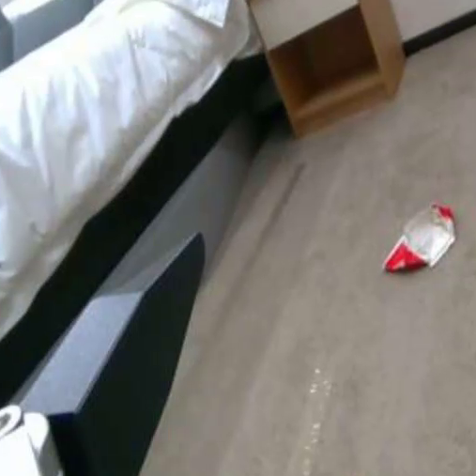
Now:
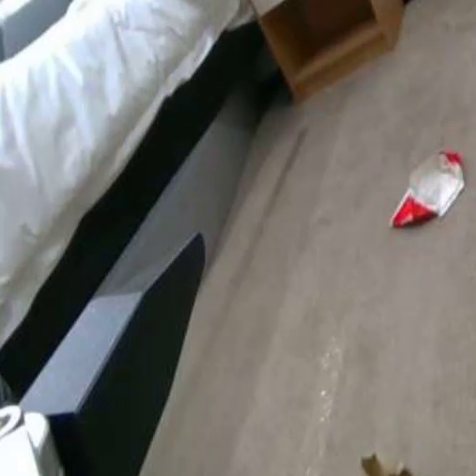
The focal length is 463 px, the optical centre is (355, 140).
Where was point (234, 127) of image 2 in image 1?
[233, 153]
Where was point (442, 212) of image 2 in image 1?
[433, 263]
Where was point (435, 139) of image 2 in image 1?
[429, 192]
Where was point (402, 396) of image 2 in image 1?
[386, 433]
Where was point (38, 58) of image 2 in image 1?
[58, 67]
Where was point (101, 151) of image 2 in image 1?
[110, 162]
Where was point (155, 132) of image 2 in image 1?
[160, 149]
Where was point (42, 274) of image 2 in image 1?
[44, 273]
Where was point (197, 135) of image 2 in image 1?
[199, 157]
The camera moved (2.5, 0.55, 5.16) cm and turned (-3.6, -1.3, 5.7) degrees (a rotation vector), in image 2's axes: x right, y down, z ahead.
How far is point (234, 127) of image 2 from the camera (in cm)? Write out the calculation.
Match in image 1: (233, 153)
Lens distortion: small
With the camera's turn undone = (233, 153) rotated by (3.6, 1.3, -5.7) degrees = (245, 135)
Parallax in x = 245 - 234 = 11 px
Pixels from centre = 245 - 355 = -110 px
Depth = (focal length * move right - pixels from centre * move ahead) / parallax = (463 * 2.5 - (-110) * 5.16) / 11 = (1157.5 - (-567.6)) / 11 = 1725.1 / 11 = 156.8 cm
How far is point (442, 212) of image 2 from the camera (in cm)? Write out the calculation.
Match in image 1: (433, 263)
Lens distortion: small, but non-square pixels can throw off triangulation
Estimated depth ≈ 80.9 cm
